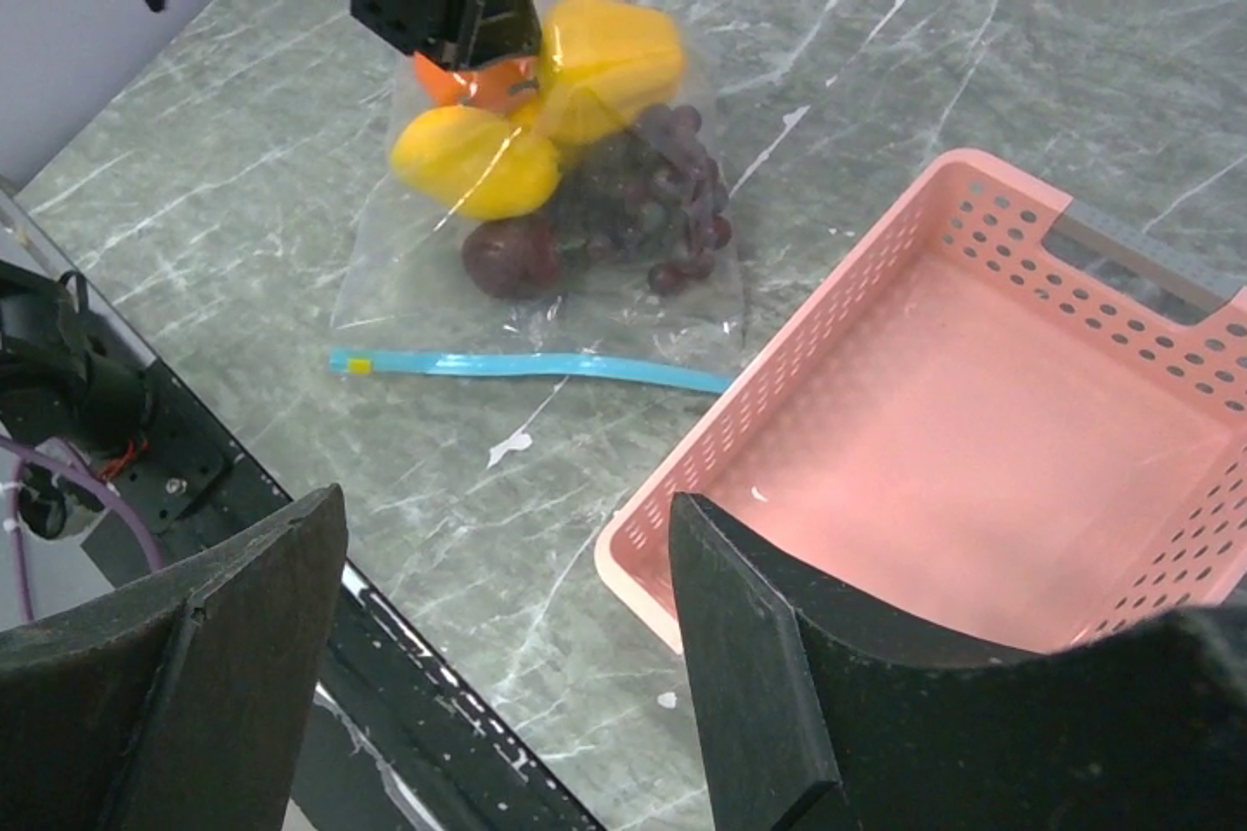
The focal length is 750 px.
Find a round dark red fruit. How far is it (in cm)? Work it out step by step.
Location: (510, 251)
Endpoints: (465, 268), (556, 252)
Span in the image = √((556 − 465)² + (268 − 252)²) = 92 px
Physical span ≈ 6.2 cm
Distance = focal length × physical span ÷ span in the image = 750 × 6.2 ÷ 92 = 50.5 cm
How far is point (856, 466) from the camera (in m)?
0.43
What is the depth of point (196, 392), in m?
0.55
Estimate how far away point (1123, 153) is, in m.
0.45
